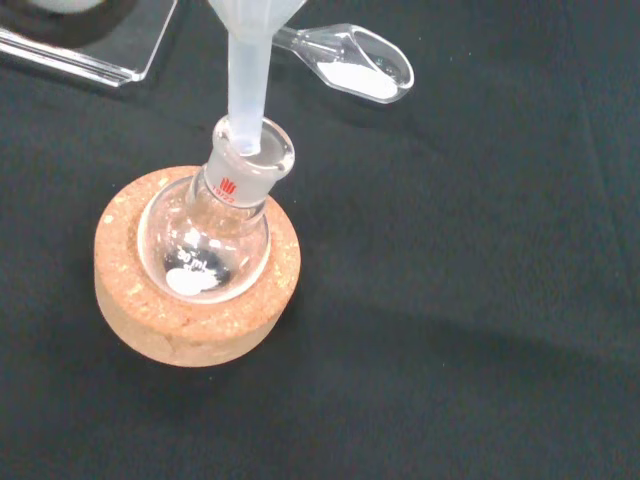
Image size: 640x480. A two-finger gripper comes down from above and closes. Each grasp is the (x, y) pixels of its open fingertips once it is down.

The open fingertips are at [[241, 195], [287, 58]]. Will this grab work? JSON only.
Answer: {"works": true}

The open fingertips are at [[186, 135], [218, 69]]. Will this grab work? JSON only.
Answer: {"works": true}

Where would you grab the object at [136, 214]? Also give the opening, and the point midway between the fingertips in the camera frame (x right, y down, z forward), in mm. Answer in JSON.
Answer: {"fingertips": [[172, 96], [294, 137]], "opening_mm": 35, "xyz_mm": [-25, -35, 172]}

